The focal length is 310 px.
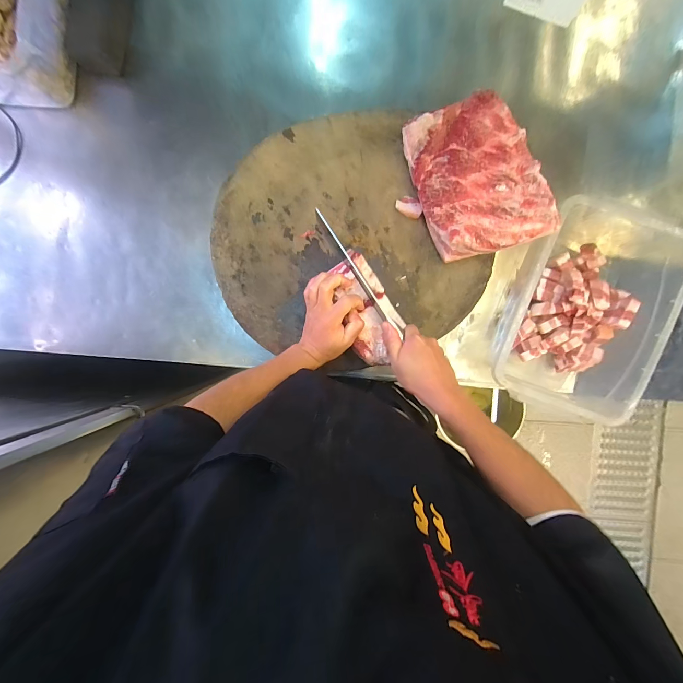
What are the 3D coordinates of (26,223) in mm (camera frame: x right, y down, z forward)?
(-623, -234, 623)

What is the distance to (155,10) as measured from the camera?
1.970 ft

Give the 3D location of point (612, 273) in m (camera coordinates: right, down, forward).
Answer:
(0.508, -0.128, 0.591)

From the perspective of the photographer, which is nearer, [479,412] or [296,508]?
[296,508]

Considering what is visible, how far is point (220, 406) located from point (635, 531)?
199.3 cm

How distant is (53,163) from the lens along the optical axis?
0.619m

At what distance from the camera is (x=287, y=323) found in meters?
0.539

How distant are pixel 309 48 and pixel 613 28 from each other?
550mm

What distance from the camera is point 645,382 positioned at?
1.617 feet

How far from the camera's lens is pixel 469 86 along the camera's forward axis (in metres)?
0.579

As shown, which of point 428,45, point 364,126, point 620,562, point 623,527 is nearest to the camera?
point 620,562

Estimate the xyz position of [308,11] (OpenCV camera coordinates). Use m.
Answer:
(-0.063, -0.629, 0.601)

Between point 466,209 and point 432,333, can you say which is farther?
point 432,333

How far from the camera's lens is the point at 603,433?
4.954 feet

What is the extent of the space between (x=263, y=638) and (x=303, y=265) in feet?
1.534

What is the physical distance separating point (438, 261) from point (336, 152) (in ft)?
0.811

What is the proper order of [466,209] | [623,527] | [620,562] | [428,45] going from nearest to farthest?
[620,562], [466,209], [428,45], [623,527]

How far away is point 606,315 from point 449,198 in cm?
36.3

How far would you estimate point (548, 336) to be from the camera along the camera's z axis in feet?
1.853

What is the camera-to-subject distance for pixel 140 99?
1.992 ft

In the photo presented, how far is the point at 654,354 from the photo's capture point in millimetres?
488

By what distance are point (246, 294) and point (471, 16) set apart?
2.148ft

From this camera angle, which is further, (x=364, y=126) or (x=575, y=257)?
(x=575, y=257)
